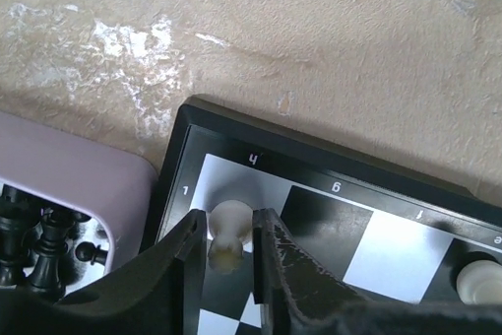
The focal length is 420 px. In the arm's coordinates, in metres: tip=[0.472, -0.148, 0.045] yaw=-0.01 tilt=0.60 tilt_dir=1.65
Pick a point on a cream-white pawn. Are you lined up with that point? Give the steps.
Cream-white pawn: pixel (228, 219)
Spot straight below the gripper: (235, 218)
Gap right in the picture ≈ -0.002 m
Gap up in the picture ≈ 0.000 m
Picture right, in the arm's axes = (cos(yaw), sin(yaw)) = (cos(-0.01), sin(-0.01)) = (1.000, -0.010)
Picture up, in the arm's axes = (-sin(yaw), cos(yaw)) = (0.010, 1.000)
Move = gap right × picture right + gap up × picture up = -0.002 × (1.000, -0.010) + 0.000 × (0.010, 1.000) = (-0.002, 0.000) m
New position = tip + move = (0.472, -0.148) + (-0.002, 0.000) = (0.470, -0.148) m
Length of the move = √((-0.002)² + 0.000²) = 0.002 m
Lined up (within 0.02 m)? 0.002 < 0.02, so yes
